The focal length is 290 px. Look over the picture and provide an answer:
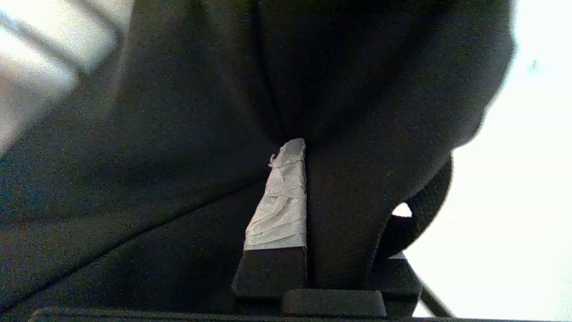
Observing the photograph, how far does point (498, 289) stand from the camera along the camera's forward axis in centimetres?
46.8

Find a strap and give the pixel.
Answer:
(343, 214)

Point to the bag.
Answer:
(133, 179)
